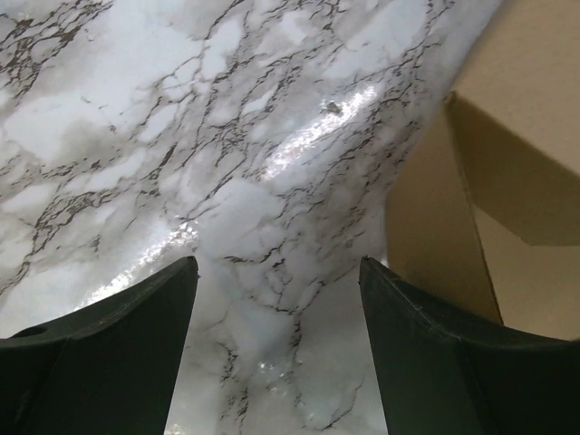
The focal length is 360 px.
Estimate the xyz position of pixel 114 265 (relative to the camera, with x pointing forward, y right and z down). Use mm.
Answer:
(163, -82, 20)

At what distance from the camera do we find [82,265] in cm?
16.1

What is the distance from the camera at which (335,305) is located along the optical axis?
17.9 cm

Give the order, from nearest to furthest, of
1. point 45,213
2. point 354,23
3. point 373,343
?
point 373,343, point 45,213, point 354,23

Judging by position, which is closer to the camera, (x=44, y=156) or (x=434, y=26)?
(x=44, y=156)

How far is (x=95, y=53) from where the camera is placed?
16.5 centimetres

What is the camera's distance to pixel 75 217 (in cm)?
16.1

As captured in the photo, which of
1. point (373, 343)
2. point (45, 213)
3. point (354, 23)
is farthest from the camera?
point (354, 23)

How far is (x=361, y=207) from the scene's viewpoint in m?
0.183

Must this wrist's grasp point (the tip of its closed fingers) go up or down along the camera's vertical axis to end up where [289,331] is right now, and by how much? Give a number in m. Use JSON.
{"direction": "down", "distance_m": 0.035}

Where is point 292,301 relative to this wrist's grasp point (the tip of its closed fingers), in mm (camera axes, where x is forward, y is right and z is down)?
(26, 6, 21)

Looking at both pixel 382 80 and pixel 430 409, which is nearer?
pixel 430 409

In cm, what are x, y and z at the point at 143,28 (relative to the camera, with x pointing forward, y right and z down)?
(16.9, -7.2, -9.3)

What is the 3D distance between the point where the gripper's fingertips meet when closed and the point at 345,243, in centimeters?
4.7

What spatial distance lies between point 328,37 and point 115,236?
0.477 feet

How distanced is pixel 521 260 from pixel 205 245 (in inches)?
6.66

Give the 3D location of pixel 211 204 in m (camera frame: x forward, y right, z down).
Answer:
(0.171, -0.039, -0.008)

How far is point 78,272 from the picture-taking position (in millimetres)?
160

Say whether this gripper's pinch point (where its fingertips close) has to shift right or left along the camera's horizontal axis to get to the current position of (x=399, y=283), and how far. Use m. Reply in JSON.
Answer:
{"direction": "right", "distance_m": 0.040}

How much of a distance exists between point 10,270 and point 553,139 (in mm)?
206

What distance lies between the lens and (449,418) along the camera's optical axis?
0.227ft

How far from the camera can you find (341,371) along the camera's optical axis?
178mm

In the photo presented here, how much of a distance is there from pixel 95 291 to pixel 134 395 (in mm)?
85

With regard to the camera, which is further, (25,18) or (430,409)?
(25,18)

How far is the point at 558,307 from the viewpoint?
197 mm

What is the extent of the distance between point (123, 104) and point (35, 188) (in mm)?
55
